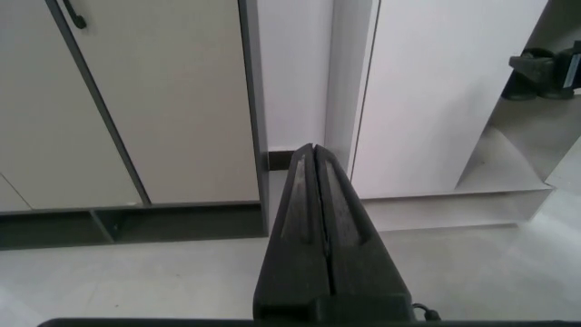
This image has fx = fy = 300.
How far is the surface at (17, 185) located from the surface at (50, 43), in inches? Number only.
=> 12.6
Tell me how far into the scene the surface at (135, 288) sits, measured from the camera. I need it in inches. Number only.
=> 24.6
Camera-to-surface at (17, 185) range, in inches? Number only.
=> 22.2
